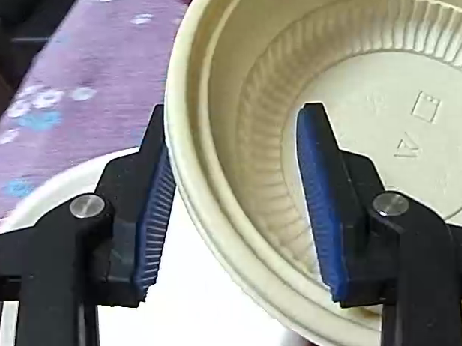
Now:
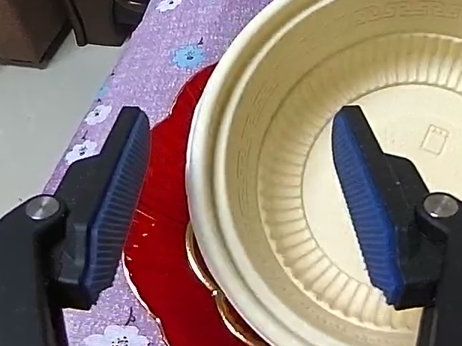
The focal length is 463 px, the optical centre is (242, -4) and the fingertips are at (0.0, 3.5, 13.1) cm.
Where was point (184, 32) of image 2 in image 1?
[15, 165]
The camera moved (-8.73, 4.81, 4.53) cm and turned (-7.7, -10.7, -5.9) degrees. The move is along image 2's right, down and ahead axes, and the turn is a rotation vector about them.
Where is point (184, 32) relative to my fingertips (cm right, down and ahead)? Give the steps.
Same point in image 1: (15, 165)
Lens distortion: too large to triangulate
Depth: about 32.0 cm
Right of the camera = (x - centre x) * depth / focal length = (184 - 242) * 32.0 / 463 = -4.0 cm
Down from the camera = (y - centre y) * depth / focal length = (32 - (-4)) * 32.0 / 463 = 2.5 cm
Offset = (right, down, depth) - fingertips = (-4.0, 2.5, 32.0) - (0.0, 3.5, 13.1) = (-4.0, -1.0, 18.9) cm
If I closed now, would that point be between the fingertips? no
